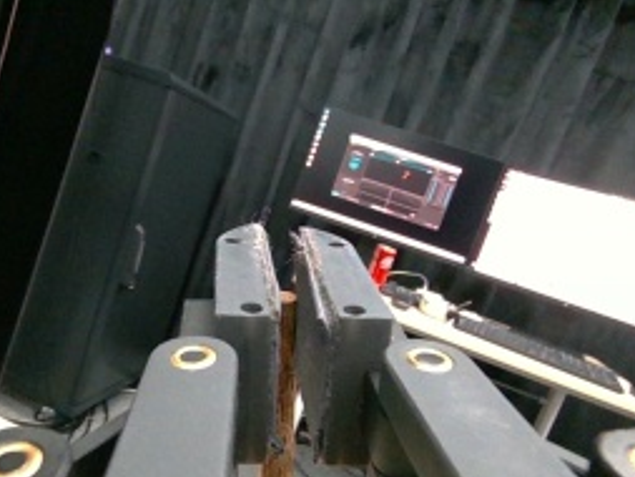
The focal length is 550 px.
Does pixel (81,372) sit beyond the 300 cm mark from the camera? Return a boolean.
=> false
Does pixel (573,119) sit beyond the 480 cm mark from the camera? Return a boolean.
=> false
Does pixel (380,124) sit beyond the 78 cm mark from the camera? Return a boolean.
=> true
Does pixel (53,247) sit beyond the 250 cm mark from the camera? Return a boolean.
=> false
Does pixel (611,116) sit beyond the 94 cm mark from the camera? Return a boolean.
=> true
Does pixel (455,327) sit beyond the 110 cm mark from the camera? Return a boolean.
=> true
